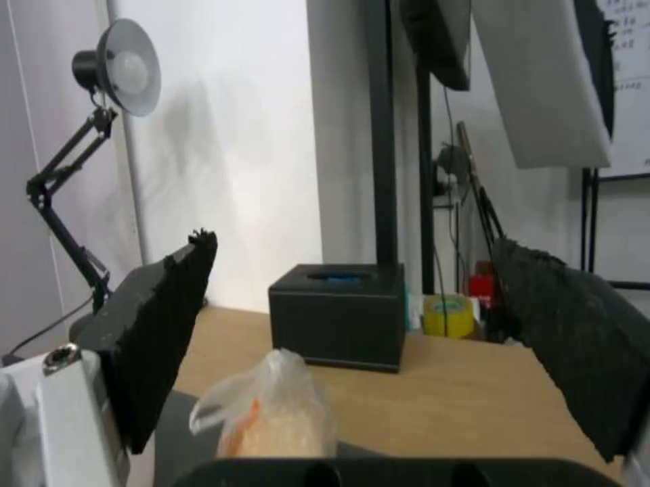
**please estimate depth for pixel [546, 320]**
3.7 in.

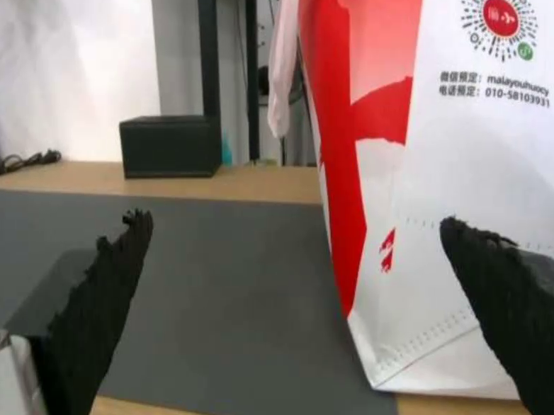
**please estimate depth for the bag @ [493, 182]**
8.3 in.

